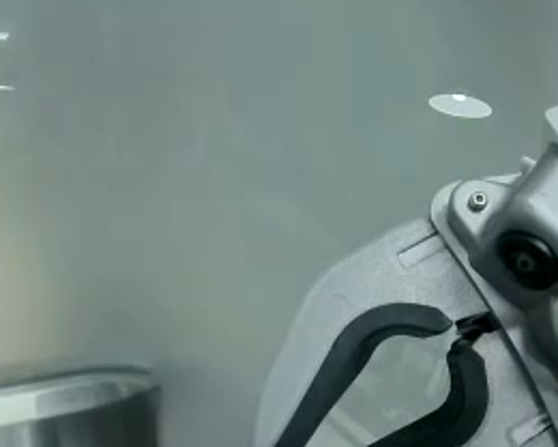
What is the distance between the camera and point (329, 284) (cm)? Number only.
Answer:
9.5
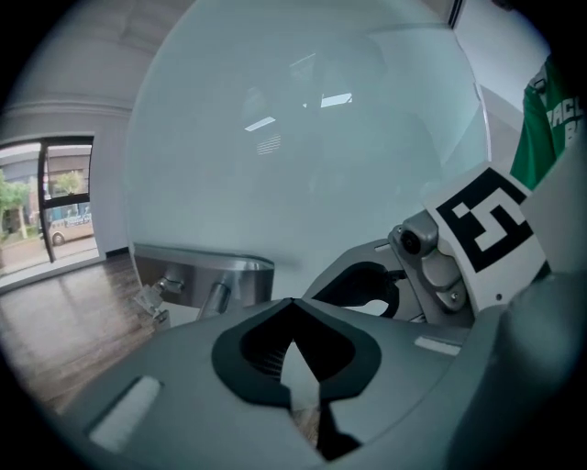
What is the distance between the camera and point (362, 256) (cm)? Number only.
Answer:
10.7
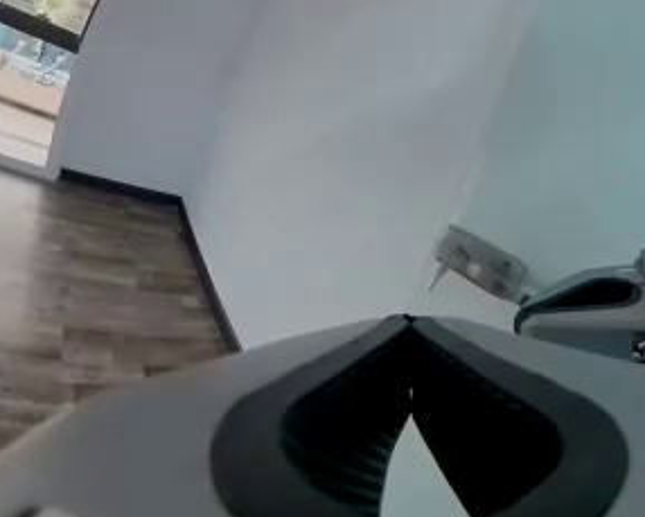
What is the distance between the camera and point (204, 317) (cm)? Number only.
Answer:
181.3
